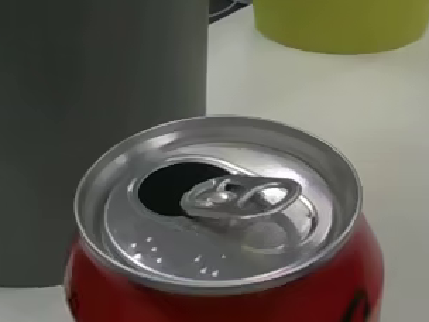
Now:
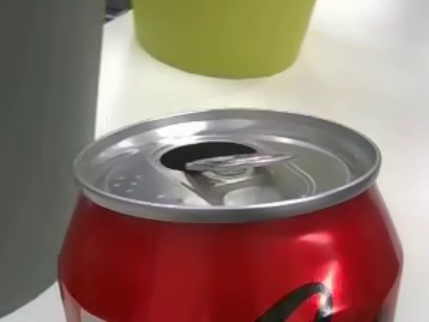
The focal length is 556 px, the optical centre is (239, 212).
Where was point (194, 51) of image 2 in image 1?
[313, 30]
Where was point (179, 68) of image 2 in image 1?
[300, 51]
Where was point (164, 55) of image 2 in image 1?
[283, 40]
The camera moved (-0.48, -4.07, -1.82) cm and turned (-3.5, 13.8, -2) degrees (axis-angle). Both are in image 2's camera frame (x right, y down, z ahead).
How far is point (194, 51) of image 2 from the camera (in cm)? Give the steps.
Match in image 1: (313, 30)
Lens distortion: small
With the camera's turn undone = (313, 30) rotated by (3.5, -13.8, 2) degrees = (186, -7)
Disparity in y = -7 - 51 = -58 px
Pixels from centre = -7 - 212 = -219 px
Depth = (focal length · move down - pixels from centre · move ahead) / disparity = (556 · (-4.07) - (-219) · (-1.82)) / (-58) = (-2262.92 - 398.58) / (-58) = -2661.5 / (-58) = 45.9 cm
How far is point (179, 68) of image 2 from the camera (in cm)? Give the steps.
Match in image 1: (300, 51)
Lens distortion: small
With the camera's turn undone = (300, 51) rotated by (3.5, -13.8, 2) degrees = (172, 13)
Disparity in y = 13 - 68 = -55 px
Pixels from centre = 13 - 212 = -199 px
Depth = (focal length · move down - pixels from centre · move ahead) / disparity = (556 · (-4.07) - (-199) · (-1.82)) / (-55) = (-2262.92 - 362.18) / (-55) = -2625.1 / (-55) = 47.7 cm
